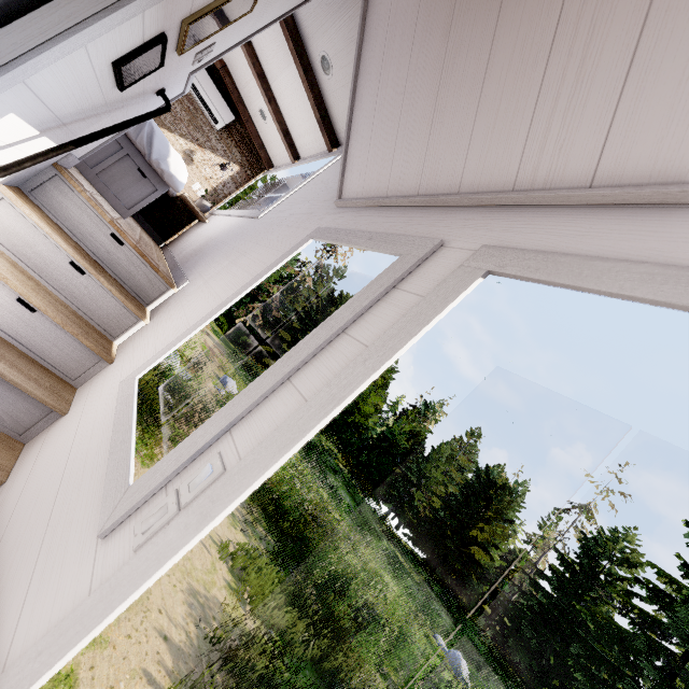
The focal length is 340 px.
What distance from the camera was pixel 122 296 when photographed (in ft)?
7.31

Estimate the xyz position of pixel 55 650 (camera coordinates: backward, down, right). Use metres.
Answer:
(-0.71, 0.63, -0.59)

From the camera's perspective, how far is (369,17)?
1.79m

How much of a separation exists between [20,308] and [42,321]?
108 millimetres

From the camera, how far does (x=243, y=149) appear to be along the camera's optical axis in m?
5.51

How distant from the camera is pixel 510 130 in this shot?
1.11m

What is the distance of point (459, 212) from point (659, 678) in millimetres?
41838

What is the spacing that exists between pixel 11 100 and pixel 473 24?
1587 mm

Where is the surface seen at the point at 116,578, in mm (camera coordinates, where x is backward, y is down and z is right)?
(-765, 520, -506)

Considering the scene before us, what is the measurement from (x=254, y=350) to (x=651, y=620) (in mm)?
45455

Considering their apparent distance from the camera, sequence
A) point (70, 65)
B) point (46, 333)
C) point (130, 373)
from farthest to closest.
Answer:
point (46, 333) → point (130, 373) → point (70, 65)

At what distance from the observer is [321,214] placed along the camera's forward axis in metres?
2.15

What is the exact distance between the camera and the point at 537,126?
3.40ft

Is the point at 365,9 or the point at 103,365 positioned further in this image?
the point at 103,365

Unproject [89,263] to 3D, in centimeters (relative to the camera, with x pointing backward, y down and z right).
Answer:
(-215, -51, -159)

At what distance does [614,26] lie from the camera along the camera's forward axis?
864 mm

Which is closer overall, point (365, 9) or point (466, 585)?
point (365, 9)

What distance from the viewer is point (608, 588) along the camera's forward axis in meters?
34.7

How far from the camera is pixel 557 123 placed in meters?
0.99

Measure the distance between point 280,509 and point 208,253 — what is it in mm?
8762

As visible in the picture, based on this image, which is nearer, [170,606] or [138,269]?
[138,269]

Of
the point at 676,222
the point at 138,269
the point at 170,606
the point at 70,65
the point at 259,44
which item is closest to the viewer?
the point at 676,222

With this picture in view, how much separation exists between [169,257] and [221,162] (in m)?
2.33
